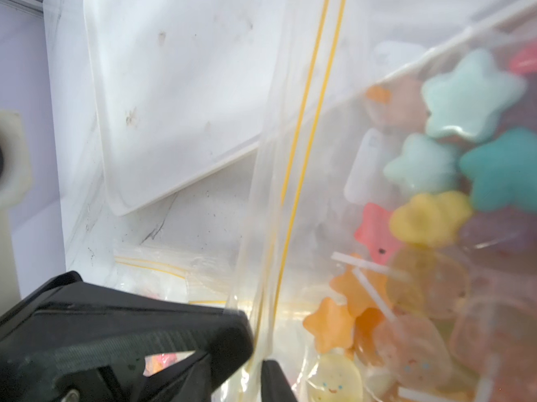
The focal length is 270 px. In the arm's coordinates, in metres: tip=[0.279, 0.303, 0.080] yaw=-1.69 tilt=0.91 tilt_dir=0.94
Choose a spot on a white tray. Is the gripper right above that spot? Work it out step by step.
White tray: pixel (184, 42)
Where the gripper would land: (309, 335)
Error right in the image ≈ -0.120 m
Error up in the image ≈ 0.171 m
Image right, in the arm's axes = (cos(yaw), sin(yaw)) = (cos(-1.69), sin(-1.69)) = (-0.119, -0.993)
Image up, in the arm's axes = (-sin(yaw), cos(yaw)) = (0.993, -0.119)
Move = error right × image right + error up × image up = -0.120 × (-0.119, -0.993) + 0.171 × (0.993, -0.119) = (0.184, 0.099) m
Target = tip + move = (0.279, 0.303) + (0.184, 0.099) = (0.463, 0.402) m
Distance to move = √(0.184² + 0.099²) = 0.209 m
Lined up (within 0.02 m)? 0.209 ≥ 0.02, so no
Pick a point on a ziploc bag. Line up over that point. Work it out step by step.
Ziploc bag: pixel (431, 289)
Where the gripper would land: (309, 335)
Error right in the image ≈ 0.045 m
Error up in the image ≈ 0.031 m
Image right, in the arm's axes = (cos(yaw), sin(yaw)) = (cos(-1.69), sin(-1.69)) = (-0.119, -0.993)
Image up, in the arm's axes = (-sin(yaw), cos(yaw)) = (0.993, -0.119)
Move = error right × image right + error up × image up = 0.045 × (-0.119, -0.993) + 0.031 × (0.993, -0.119) = (0.025, -0.048) m
Target = tip + move = (0.279, 0.303) + (0.025, -0.048) = (0.304, 0.255) m
Distance to move = √(0.025² + (-0.048)²) = 0.054 m
Lined up already (within 0.02 m)? 0.054 ≥ 0.02, so no
